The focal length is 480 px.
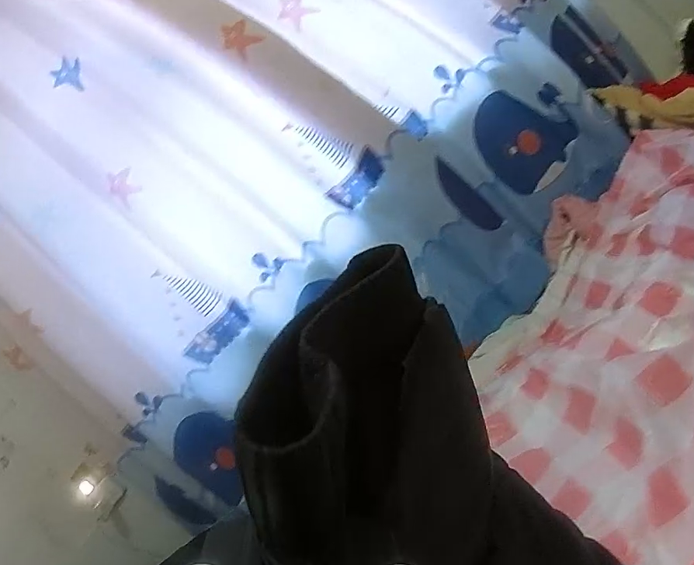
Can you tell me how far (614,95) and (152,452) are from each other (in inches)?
53.61

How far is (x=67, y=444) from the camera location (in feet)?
3.779

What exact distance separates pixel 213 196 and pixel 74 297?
0.421 meters

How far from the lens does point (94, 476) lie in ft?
3.752

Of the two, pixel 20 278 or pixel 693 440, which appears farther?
pixel 20 278

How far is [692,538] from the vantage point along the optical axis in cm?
31.0

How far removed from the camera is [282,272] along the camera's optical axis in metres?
1.011

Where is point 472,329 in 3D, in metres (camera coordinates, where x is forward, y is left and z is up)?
(1.044, -0.280, -0.099)

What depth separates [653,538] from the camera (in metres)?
0.350

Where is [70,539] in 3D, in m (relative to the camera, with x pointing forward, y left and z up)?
(1.161, 0.869, -0.781)

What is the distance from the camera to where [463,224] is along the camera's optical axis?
988 mm

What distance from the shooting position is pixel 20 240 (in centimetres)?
101.5

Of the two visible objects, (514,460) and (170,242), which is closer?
(514,460)

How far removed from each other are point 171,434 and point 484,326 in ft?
2.506

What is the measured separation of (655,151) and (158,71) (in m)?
1.039

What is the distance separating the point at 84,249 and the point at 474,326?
0.916 meters

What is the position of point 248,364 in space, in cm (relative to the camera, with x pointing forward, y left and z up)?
(102.6, 21.5, -17.7)

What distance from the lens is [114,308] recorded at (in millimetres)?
1015

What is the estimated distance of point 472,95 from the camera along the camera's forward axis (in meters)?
0.992

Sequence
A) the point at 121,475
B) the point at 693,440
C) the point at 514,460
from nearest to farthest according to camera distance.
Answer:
the point at 693,440, the point at 514,460, the point at 121,475

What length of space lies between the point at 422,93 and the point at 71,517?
151.0cm

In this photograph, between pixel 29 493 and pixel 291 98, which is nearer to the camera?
pixel 291 98

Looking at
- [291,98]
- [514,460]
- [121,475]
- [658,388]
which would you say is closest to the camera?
[658,388]
